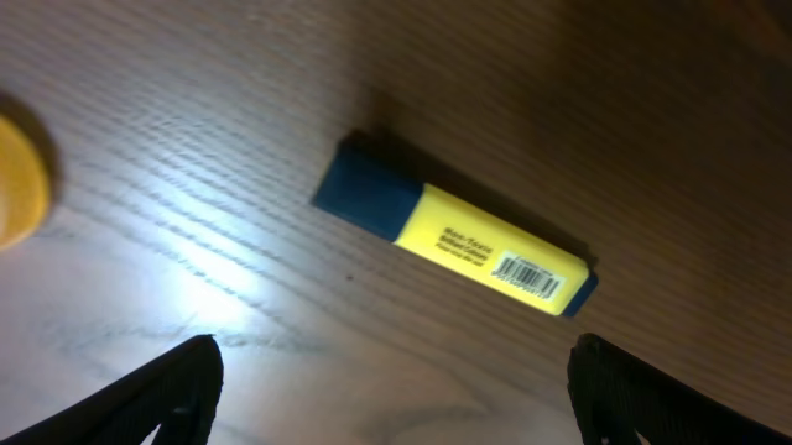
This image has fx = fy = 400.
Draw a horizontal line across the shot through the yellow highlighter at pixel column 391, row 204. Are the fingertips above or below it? Below.
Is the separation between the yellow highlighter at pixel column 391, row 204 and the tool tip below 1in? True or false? False.
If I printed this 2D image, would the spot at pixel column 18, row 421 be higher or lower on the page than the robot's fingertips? Lower.
